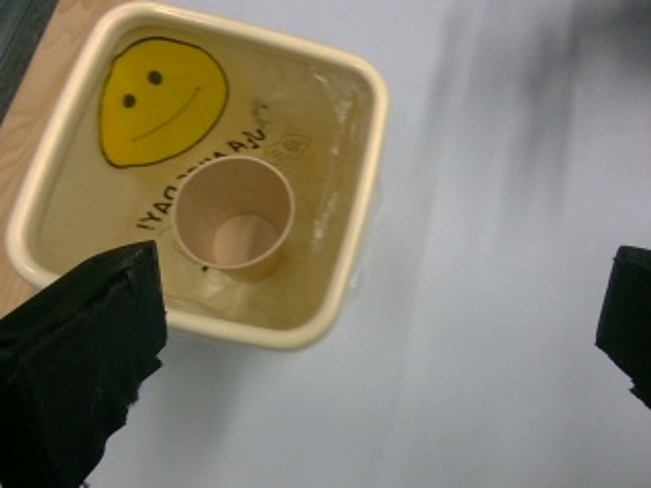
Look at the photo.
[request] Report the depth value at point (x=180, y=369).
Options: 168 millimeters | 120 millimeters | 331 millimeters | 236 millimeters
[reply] 331 millimeters
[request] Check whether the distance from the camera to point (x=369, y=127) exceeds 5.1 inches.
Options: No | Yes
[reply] Yes
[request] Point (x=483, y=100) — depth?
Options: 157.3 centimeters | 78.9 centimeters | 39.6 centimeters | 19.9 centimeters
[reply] 39.6 centimeters
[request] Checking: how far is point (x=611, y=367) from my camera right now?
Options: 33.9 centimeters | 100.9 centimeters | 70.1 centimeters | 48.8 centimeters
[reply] 33.9 centimeters
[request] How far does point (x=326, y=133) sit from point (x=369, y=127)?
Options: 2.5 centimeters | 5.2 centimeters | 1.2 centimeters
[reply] 5.2 centimeters
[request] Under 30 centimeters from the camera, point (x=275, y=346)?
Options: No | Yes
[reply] Yes
